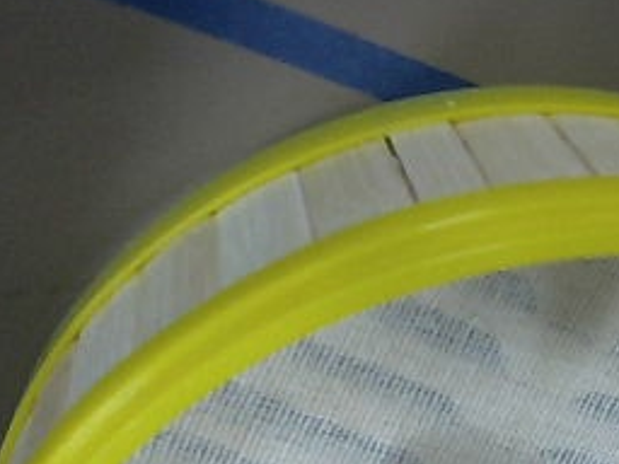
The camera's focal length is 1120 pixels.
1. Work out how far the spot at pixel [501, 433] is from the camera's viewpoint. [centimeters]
about 20.2 cm
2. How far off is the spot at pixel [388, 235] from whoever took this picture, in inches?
about 6.4 in
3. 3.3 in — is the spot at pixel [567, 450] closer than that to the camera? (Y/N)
N
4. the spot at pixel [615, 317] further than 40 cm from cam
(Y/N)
N
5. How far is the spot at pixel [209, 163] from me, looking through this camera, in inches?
about 8.7 in
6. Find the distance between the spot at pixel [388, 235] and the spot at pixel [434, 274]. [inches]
about 0.3 in
